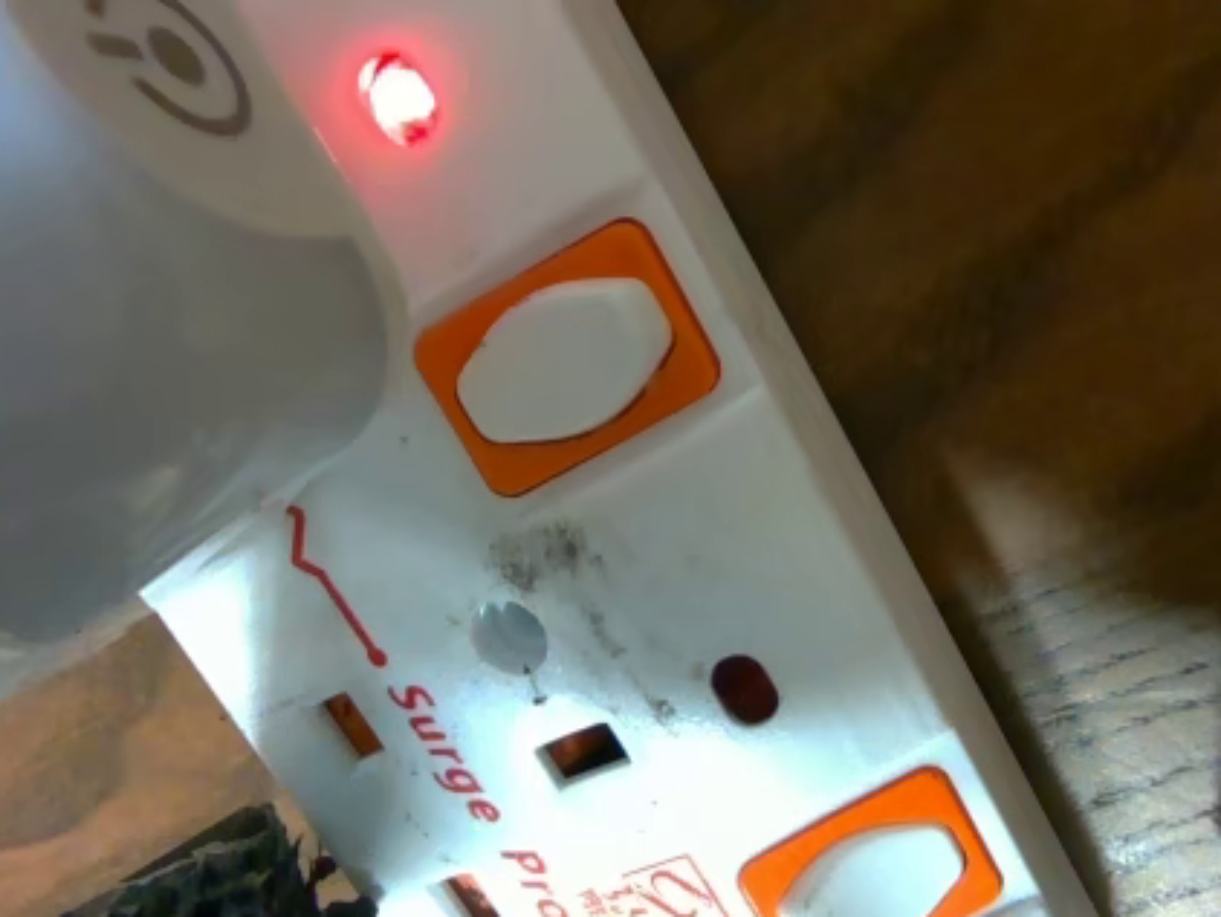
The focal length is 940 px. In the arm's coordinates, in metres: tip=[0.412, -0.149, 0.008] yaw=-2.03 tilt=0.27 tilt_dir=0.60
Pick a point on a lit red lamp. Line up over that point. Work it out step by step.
Lit red lamp: pixel (403, 96)
Going straight down, the gripper lands at: (734, 861)
Offset right in the picture ≈ -0.022 m
Offset up in the picture ≈ 0.070 m
Picture right, in the arm's axes = (cos(yaw), sin(yaw)) = (cos(-2.03), sin(-2.03)) = (-0.443, -0.896)
Picture up, in the arm's axes = (-sin(yaw), cos(yaw)) = (0.896, -0.443)
Move = offset right × picture right + offset up × picture up = -0.022 × (-0.443, -0.896) + 0.070 × (0.896, -0.443) = (0.072, -0.011) m
New position = tip + move = (0.412, -0.149) + (0.072, -0.011) = (0.484, -0.160) m
Length of the move = √(0.072² + (-0.011)²) = 0.073 m
Lined up to begin with (within 0.02 m)? 0.073 ≥ 0.02, so no
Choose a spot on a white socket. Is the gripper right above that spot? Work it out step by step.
White socket: pixel (692, 666)
Going straight down, the gripper lands at: (734, 861)
Offset right in the picture ≈ 0.000 m
Offset up in the picture ≈ 0.025 m
Picture right, in the arm's axes = (cos(yaw), sin(yaw)) = (cos(-2.03), sin(-2.03)) = (-0.443, -0.896)
Picture up, in the arm's axes = (-sin(yaw), cos(yaw)) = (0.896, -0.443)
Move = offset right × picture right + offset up × picture up = 0.000 × (-0.443, -0.896) + 0.025 × (0.896, -0.443) = (0.022, -0.011) m
New position = tip + move = (0.412, -0.149) + (0.022, -0.011) = (0.434, -0.160) m
Length of the move = √(0.022² + (-0.011)²) = 0.025 m
Lined up (within 0.02 m)? 0.025 ≥ 0.02, so no
